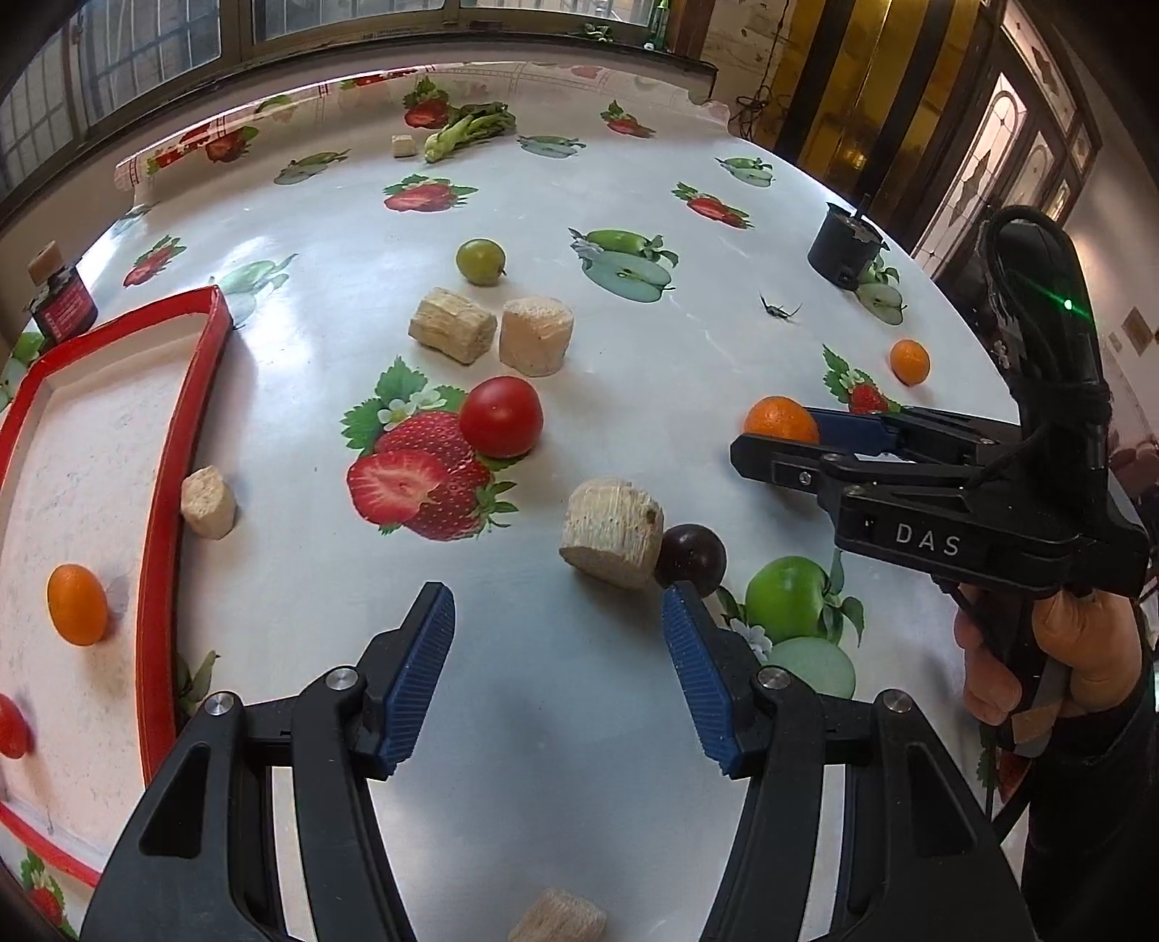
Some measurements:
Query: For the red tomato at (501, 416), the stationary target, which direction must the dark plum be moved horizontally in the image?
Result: left
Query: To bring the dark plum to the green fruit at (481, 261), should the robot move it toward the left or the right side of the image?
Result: left
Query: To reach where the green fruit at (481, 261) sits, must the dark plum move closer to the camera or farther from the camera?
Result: farther
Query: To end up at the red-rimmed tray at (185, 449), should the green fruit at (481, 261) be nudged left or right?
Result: left
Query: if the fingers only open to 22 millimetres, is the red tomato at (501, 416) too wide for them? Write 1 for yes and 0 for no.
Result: 1
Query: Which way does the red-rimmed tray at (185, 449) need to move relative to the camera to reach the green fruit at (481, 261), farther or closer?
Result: farther
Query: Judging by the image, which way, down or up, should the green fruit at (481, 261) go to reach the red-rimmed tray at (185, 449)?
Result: down
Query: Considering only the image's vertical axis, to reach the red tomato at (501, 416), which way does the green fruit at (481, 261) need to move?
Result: down
